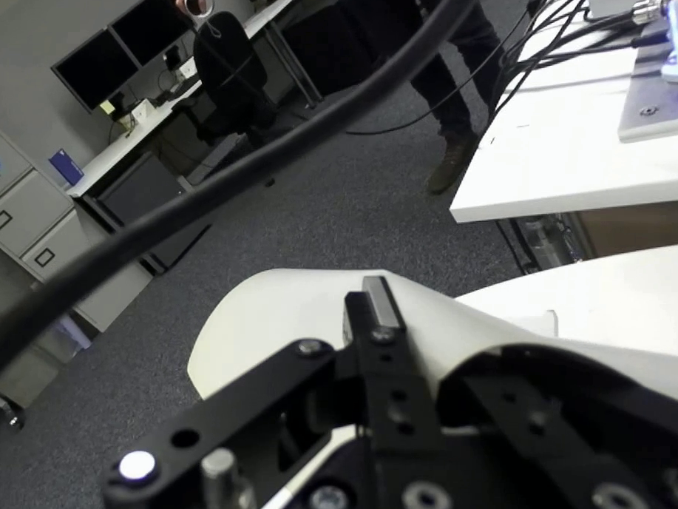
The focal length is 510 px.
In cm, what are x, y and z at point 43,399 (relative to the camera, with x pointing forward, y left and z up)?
(278.4, 171.7, -84.6)

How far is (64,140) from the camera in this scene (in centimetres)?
311.6

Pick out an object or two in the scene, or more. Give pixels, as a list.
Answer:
- dark cable [153, 228]

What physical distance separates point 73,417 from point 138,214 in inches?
47.16

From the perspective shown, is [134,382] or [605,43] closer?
[605,43]

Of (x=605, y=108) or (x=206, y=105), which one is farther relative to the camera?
(x=206, y=105)

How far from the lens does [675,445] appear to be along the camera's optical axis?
0.319 feet

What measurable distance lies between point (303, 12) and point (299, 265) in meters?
2.181

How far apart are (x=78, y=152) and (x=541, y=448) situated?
3.625 meters

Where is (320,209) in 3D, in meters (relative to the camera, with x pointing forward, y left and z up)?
(2.545, 0.097, 0.229)

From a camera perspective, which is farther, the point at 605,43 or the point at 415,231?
the point at 415,231

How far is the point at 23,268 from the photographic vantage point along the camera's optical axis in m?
2.778

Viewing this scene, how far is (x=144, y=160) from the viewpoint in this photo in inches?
117.10

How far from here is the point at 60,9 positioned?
3067 mm

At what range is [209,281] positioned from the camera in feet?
8.784

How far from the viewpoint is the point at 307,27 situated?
3466 mm

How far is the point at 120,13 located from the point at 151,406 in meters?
2.695

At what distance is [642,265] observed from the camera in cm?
47.8
